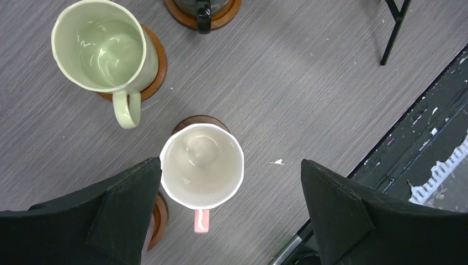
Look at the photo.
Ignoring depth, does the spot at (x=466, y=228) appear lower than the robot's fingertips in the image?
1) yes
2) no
1
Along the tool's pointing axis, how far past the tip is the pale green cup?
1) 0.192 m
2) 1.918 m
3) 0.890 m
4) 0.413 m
1
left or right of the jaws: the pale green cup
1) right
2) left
2
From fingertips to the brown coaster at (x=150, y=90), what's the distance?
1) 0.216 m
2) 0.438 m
1
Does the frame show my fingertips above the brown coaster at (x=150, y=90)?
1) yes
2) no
2
